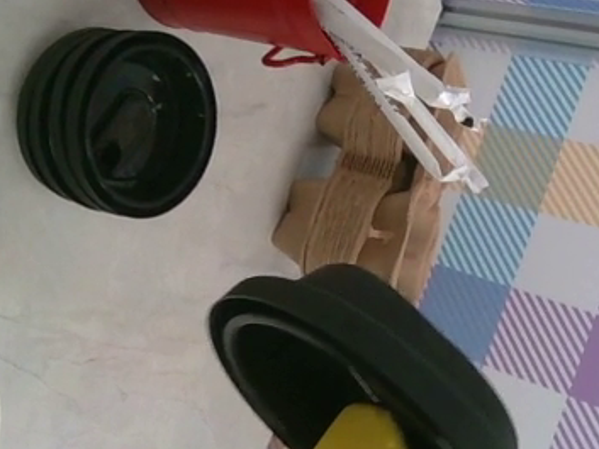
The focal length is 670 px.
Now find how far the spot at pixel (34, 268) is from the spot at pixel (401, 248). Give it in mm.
253 mm.
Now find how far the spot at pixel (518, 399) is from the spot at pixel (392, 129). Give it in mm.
328 mm.
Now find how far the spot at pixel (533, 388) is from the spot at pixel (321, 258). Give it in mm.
299 mm.
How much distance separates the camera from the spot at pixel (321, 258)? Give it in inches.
21 in.
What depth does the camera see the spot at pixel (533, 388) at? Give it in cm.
67 cm.
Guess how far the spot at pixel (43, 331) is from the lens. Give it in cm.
38 cm.
